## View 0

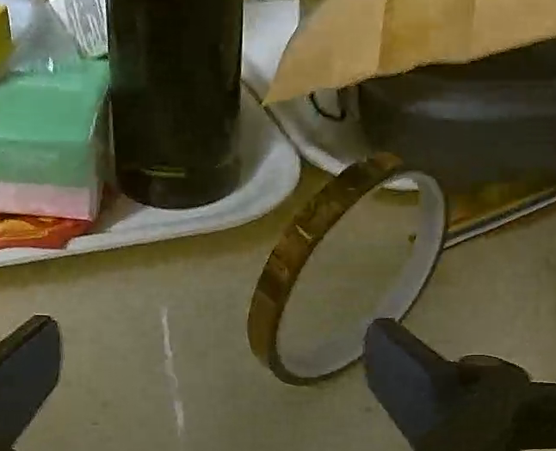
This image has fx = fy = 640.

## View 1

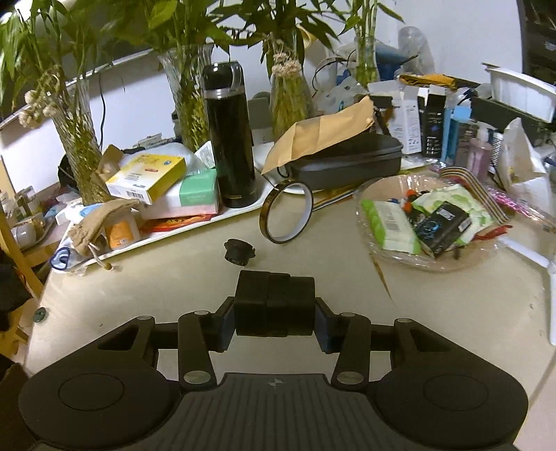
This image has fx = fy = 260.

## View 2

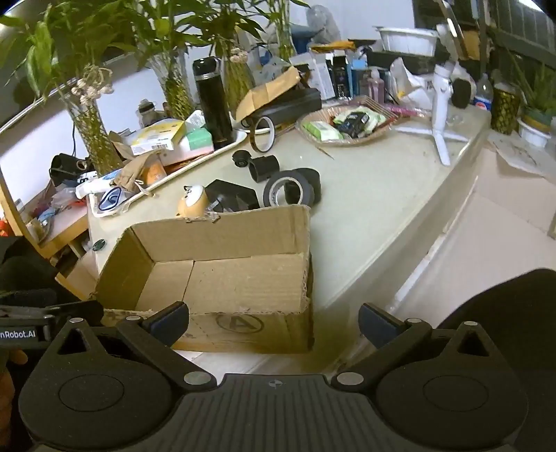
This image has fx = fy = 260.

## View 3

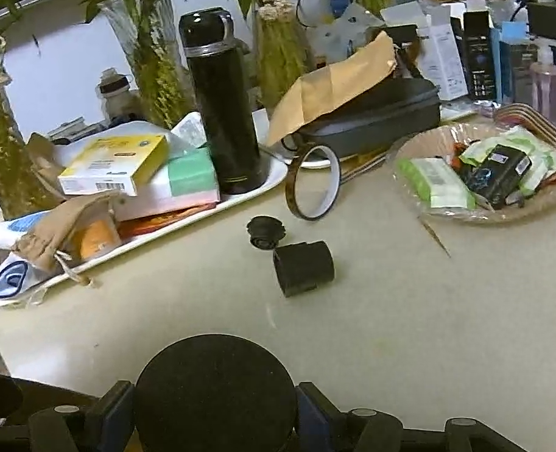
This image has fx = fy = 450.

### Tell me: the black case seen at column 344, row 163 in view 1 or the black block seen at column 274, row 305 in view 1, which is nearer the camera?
black block

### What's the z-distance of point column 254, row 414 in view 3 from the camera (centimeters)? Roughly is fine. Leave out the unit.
12

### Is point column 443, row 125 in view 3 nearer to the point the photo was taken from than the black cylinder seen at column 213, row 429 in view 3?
no

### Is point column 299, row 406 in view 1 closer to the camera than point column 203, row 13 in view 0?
yes

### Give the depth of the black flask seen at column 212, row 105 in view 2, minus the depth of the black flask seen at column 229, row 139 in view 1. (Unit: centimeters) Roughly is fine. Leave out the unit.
18

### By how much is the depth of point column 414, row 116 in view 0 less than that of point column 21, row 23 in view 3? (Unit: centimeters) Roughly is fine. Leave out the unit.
64

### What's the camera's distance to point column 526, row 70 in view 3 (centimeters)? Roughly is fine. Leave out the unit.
63

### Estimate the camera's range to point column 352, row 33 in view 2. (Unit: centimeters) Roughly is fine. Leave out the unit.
114

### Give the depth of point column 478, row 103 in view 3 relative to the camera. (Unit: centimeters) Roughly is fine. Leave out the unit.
71

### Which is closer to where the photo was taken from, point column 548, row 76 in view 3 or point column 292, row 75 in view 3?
point column 548, row 76 in view 3

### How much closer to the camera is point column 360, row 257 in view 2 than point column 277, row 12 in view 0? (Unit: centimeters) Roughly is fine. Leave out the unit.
22

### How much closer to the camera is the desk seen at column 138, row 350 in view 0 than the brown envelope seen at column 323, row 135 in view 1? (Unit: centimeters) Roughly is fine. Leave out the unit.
14

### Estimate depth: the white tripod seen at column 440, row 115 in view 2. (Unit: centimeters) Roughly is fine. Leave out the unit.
45

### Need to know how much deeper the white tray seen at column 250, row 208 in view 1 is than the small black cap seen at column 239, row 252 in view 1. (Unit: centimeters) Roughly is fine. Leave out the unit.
9

